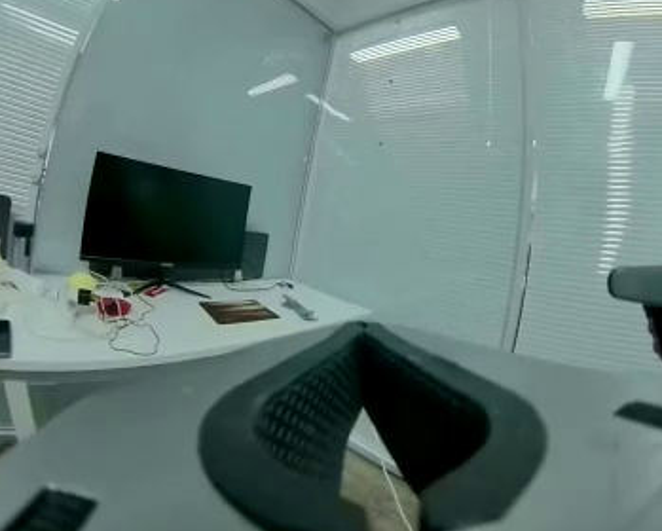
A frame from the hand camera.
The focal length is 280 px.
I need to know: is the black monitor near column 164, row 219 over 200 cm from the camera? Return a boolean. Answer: false
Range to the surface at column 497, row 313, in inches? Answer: Around 40.6 in.
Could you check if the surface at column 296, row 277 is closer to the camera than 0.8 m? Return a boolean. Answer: false
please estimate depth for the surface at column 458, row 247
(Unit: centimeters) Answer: 111.7 cm.
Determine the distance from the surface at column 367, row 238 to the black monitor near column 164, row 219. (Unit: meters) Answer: I'd say 0.901 m.
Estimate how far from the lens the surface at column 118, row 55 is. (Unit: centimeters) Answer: I'd estimate 79.7 cm.
